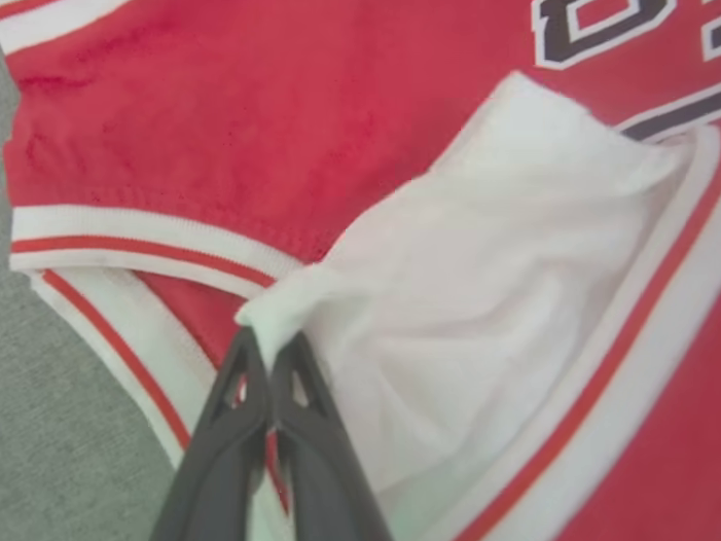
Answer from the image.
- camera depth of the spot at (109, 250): 12 centimetres
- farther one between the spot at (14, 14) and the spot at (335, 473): the spot at (14, 14)
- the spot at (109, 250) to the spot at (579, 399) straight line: 12 centimetres
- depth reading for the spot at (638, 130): 14 centimetres
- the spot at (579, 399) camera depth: 11 centimetres
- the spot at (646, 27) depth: 14 centimetres
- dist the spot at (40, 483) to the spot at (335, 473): 11 centimetres
